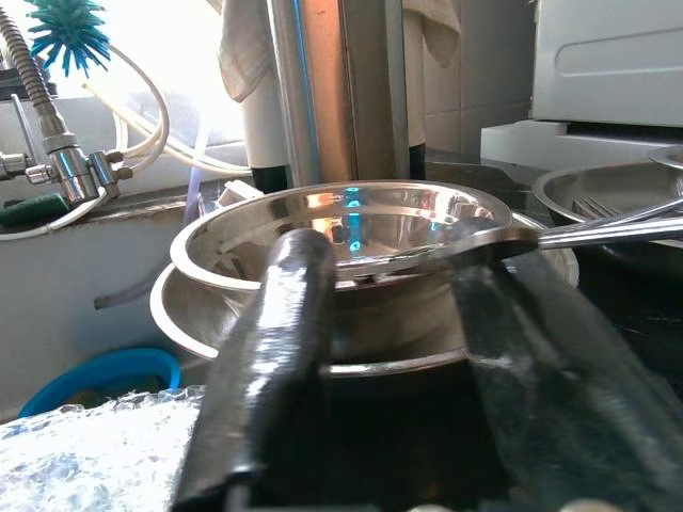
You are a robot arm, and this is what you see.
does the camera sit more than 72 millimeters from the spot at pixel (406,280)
Yes.
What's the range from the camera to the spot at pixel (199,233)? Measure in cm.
Roughly 19.4 centimeters.
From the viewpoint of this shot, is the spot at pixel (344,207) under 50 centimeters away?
Yes.
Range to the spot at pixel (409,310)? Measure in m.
Roughly 0.142 meters.
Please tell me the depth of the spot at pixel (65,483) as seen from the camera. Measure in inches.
Roughly 3.6 inches.
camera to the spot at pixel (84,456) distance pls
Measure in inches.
Roughly 3.9 inches.
